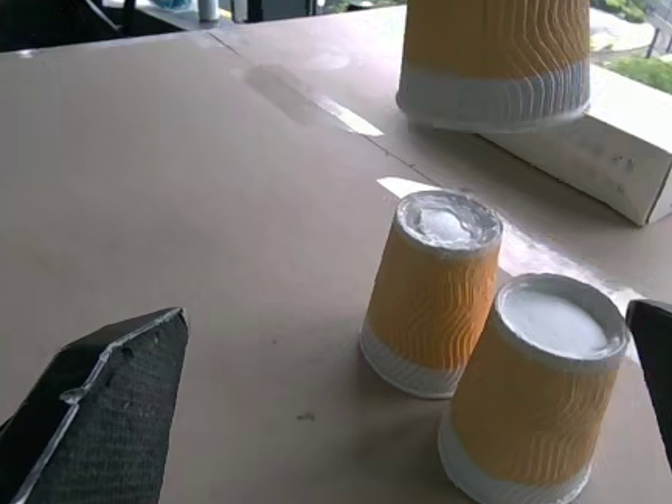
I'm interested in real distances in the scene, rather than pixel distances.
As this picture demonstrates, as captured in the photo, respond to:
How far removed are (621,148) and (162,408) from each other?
17.31 inches

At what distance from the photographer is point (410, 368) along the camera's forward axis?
0.301 metres

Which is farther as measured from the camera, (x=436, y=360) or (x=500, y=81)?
(x=436, y=360)

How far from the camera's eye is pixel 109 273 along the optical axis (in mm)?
372

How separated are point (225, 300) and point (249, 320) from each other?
0.022 meters

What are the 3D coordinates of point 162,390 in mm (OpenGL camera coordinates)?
(-25, -20, -90)

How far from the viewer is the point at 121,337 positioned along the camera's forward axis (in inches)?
3.22

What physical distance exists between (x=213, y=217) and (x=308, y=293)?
102 mm

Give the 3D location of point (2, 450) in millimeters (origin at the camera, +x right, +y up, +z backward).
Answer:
(-34, -20, -63)

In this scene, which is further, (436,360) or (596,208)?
(596,208)

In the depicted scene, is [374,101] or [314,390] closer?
[314,390]

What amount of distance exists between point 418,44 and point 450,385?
159 millimetres

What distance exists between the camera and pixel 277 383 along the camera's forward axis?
1.013 ft

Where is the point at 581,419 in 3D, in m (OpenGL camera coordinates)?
(0.093, -0.064, -0.230)

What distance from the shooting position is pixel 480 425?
25.0 cm

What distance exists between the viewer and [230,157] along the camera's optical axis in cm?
49.5

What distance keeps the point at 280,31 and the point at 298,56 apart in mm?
89

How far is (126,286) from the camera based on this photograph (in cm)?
36.3

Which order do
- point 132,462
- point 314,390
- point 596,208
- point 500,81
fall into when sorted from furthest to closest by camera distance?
point 596,208 → point 314,390 → point 500,81 → point 132,462

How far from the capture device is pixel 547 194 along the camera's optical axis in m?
0.474

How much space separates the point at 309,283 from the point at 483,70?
0.185 meters

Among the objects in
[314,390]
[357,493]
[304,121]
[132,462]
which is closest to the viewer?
[132,462]

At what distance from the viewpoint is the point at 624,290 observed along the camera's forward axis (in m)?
0.381
